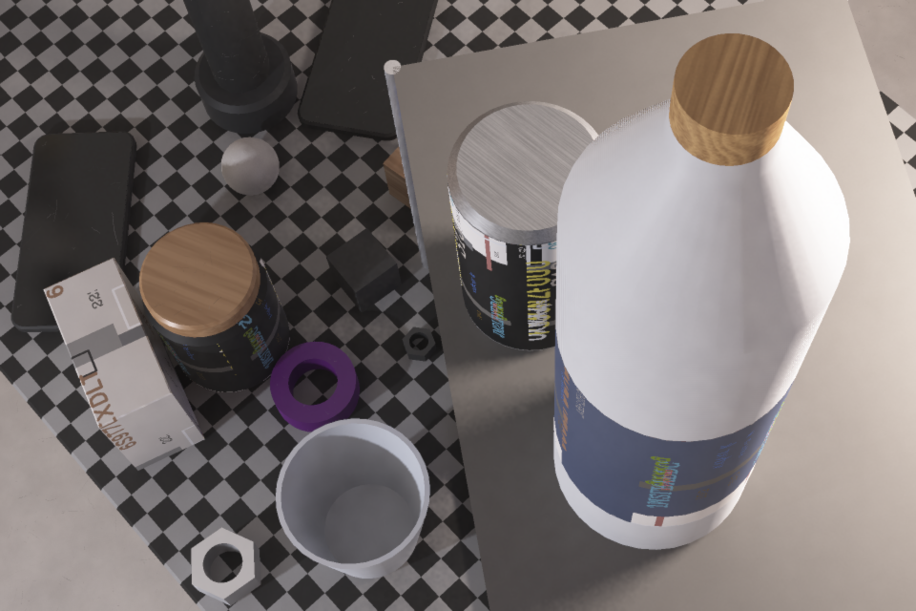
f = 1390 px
(1) the depth at the block @ (x=364, y=270) in centimeters? Number only.
Solution: 91.0
(2) the depth at the can @ (x=512, y=216) in centimeters? Number only.
Solution: 55.2
(3) the depth at the ball @ (x=250, y=166) in centimeters? Number only.
Solution: 94.3
(4) the depth at the spot at (x=182, y=601) in centimeters? Number only.
Solution: 156.0
(5) the depth at the cup @ (x=354, y=497) in centimeters? Number only.
Solution: 88.0
(6) the depth at the spot at (x=445, y=78) in centimeters? Number only.
Solution: 72.3
(7) Find the distance between the spot at (x=779, y=151) and the camera. In centimeters, please. Number only.
Solution: 37.0
(8) How far off is the spot at (x=514, y=235) from whoever took this picture in centimeters? Number only.
Solution: 55.0
